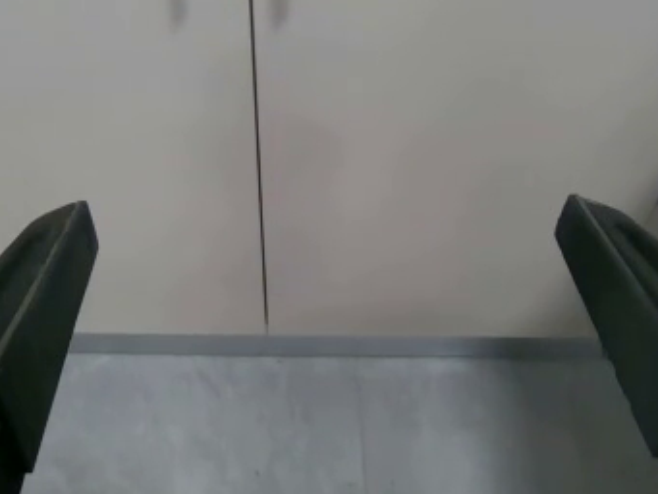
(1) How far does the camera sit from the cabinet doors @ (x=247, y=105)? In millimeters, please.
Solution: 580mm.
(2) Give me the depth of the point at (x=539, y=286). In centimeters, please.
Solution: 78.4cm.
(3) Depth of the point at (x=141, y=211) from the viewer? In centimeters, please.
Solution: 66.2cm.
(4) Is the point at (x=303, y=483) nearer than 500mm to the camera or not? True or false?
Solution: False.
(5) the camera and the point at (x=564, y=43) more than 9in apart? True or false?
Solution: True.
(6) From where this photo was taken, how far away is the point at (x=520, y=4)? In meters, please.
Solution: 0.527m.
